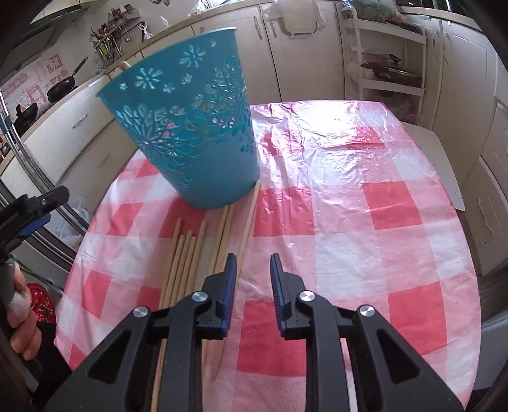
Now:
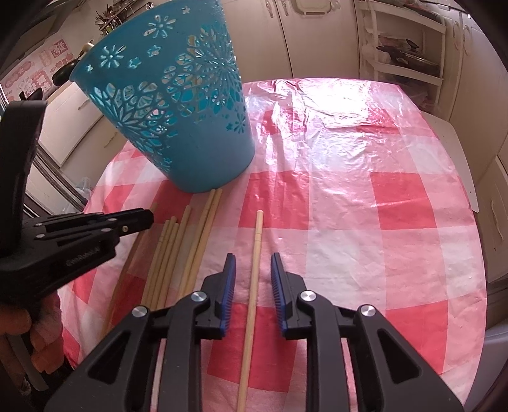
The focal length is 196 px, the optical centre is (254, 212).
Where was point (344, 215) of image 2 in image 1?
[343, 220]
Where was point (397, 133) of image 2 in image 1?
[383, 148]
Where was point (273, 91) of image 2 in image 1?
[270, 114]
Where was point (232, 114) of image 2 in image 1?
[244, 138]
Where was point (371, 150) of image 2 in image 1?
[362, 164]
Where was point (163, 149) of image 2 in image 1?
[185, 168]
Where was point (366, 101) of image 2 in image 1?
[354, 121]
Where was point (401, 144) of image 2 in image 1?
[387, 157]
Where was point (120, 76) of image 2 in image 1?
[153, 98]
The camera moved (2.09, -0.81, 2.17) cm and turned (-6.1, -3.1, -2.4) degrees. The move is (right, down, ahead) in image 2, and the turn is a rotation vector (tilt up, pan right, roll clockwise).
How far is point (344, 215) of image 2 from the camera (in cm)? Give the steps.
Match in image 1: (343, 220)
Lens distortion: too large to triangulate
Estimated depth ≈ 13.5 cm
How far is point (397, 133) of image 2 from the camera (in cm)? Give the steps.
Match in image 1: (383, 148)
Lens distortion: too large to triangulate
Estimated depth ≈ 16.2 cm
